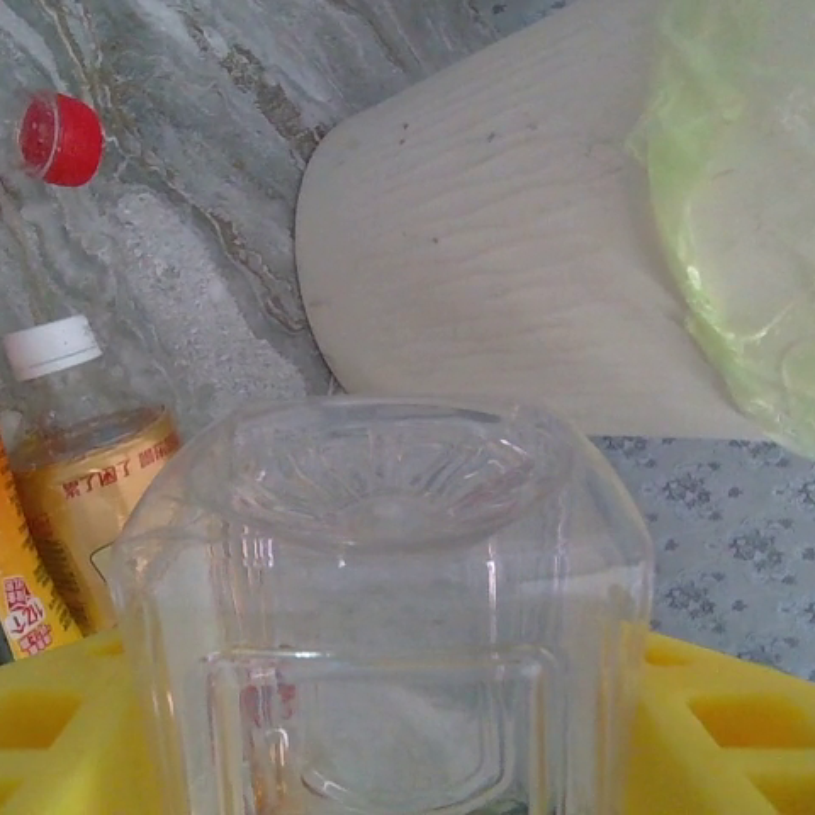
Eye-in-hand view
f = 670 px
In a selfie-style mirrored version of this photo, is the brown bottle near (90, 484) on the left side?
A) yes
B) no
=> B
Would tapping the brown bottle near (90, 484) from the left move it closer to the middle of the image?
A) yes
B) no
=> A
